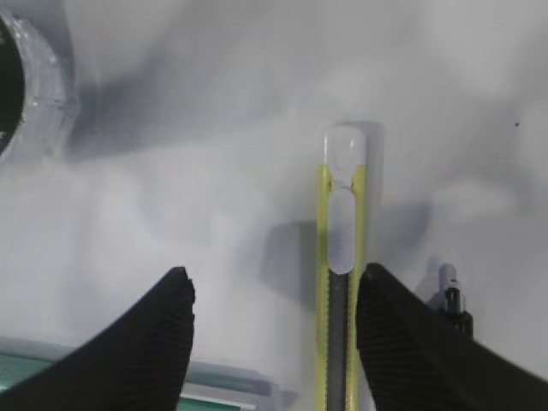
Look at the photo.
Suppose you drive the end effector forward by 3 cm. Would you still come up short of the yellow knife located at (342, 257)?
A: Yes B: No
B
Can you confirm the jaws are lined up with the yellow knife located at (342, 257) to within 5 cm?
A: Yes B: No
A
